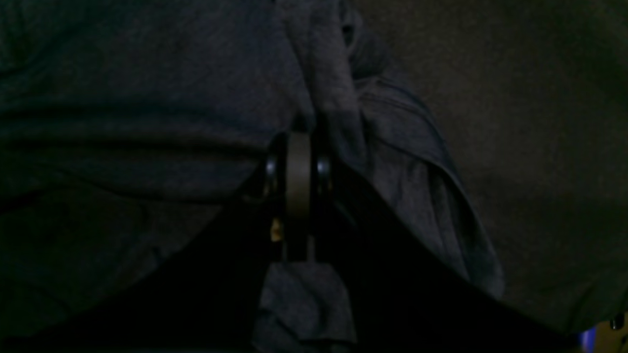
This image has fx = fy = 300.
Along the camera's viewing axis, the surface at column 208, row 98 is 5.2 inches out.
Looking at the surface at column 28, row 282 and the surface at column 245, row 50, the one further back is the surface at column 28, row 282.
The distance of the surface at column 35, row 75 from the surface at column 501, row 114 is about 8.4 inches.
